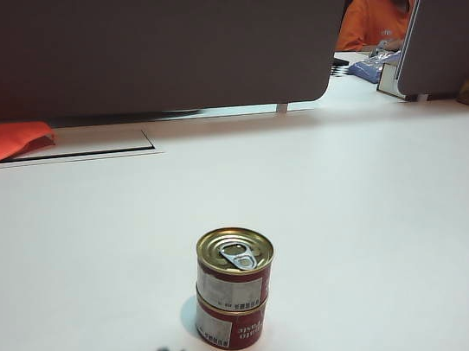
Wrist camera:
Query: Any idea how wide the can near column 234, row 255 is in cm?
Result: about 4.7 centimetres
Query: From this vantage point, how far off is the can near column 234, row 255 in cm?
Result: about 26.6 centimetres
